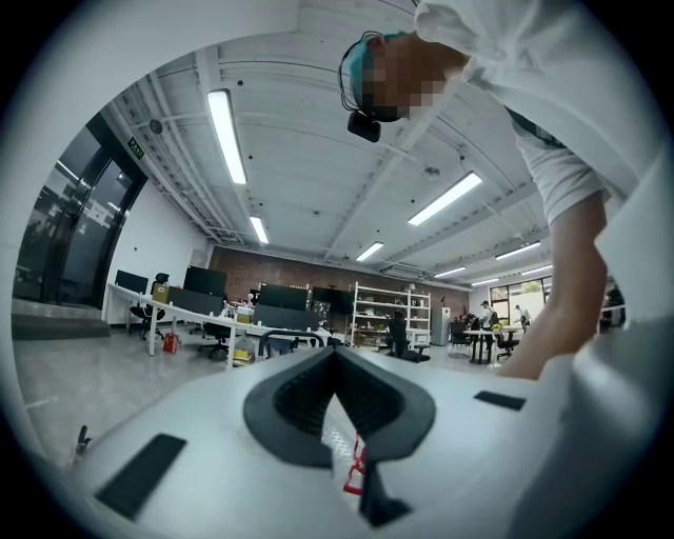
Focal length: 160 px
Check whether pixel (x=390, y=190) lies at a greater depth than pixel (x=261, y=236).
no
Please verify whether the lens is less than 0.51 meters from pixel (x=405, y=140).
no
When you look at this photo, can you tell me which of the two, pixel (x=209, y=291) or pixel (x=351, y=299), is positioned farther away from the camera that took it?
It would be pixel (x=351, y=299).
